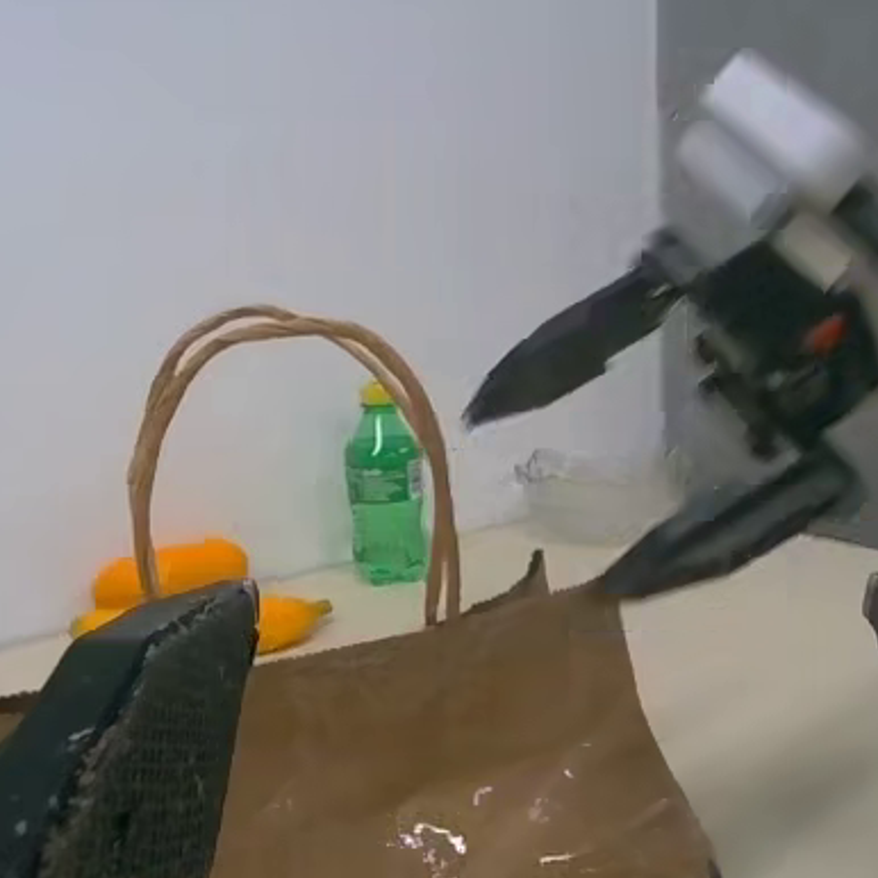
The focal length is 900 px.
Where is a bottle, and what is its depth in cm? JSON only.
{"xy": [383, 453], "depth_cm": 70.1}
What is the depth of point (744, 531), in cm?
25.7
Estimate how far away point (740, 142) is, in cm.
20.4
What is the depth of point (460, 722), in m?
0.274
